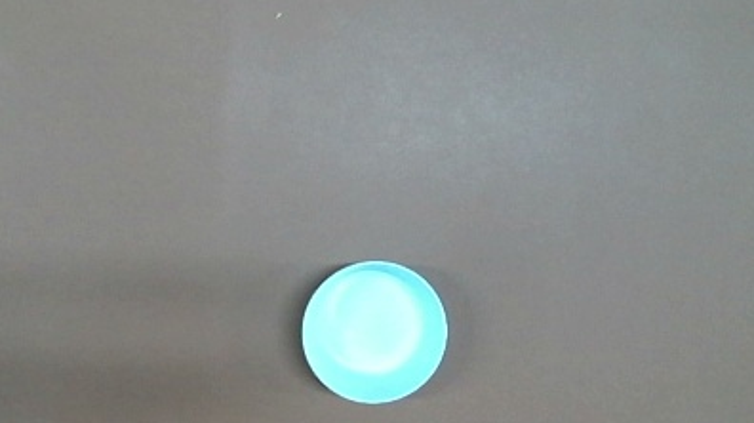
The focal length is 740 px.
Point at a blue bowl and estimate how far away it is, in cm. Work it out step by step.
Position in the image: (376, 332)
Endpoints: (301, 333), (448, 333)
Size in the image = 448 - 301 = 147 px
Real size ≈ 12.5 cm
Depth = focal length * real size / size in the image = 740 * 12.5 / 147 = 62.9 cm
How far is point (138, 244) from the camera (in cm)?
64.7
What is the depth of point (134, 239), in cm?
64.6
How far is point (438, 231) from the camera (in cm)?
64.2
